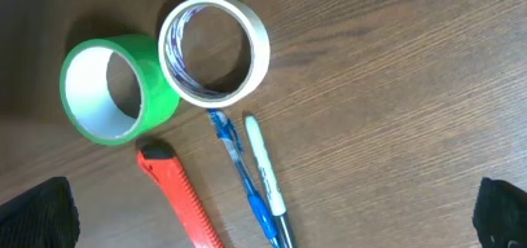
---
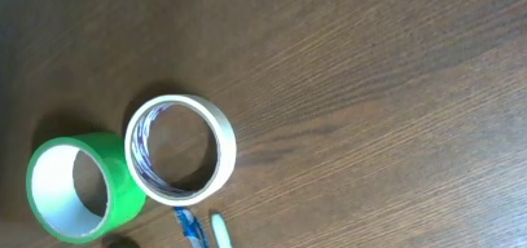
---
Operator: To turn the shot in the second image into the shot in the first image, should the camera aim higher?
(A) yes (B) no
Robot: B
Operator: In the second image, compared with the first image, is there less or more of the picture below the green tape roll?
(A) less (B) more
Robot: A
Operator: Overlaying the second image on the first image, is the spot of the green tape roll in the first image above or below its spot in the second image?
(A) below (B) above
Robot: B
